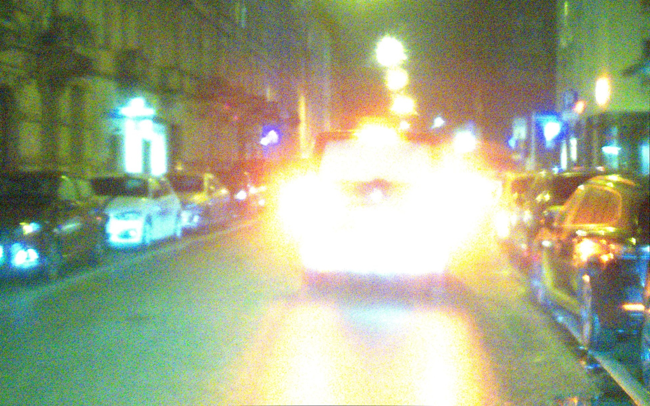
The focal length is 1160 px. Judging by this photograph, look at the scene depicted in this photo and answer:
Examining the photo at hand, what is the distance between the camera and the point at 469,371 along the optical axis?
8.69 m

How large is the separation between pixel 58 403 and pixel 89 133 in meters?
26.6

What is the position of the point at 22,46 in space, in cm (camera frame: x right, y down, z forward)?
(-707, -357, 2729)

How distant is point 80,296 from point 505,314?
4.90 metres

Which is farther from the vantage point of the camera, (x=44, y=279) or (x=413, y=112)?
(x=44, y=279)

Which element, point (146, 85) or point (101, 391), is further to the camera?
point (146, 85)

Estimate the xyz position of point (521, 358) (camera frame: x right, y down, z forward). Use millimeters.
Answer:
(1603, 1281, 9382)

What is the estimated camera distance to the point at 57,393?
25.4 feet

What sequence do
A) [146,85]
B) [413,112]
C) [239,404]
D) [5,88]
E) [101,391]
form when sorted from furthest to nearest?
[146,85]
[5,88]
[413,112]
[101,391]
[239,404]

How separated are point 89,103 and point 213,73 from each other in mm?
17135

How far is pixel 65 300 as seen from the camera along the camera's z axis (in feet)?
44.3

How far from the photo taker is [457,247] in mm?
13309

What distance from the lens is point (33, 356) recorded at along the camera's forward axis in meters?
9.31

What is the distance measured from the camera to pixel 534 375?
8.62 meters

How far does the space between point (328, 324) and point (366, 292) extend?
2.26 meters

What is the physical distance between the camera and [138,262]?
1809 centimetres

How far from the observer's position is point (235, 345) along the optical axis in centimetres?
952

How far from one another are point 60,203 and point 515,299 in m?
6.39

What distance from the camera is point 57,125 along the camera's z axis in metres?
30.7

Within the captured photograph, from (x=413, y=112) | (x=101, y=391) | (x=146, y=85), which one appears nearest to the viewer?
(x=101, y=391)

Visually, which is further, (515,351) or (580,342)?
(580,342)

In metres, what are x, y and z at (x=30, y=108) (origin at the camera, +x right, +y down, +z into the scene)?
(-6.99, -2.16, 27.78)

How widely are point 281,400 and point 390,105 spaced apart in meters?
6.33
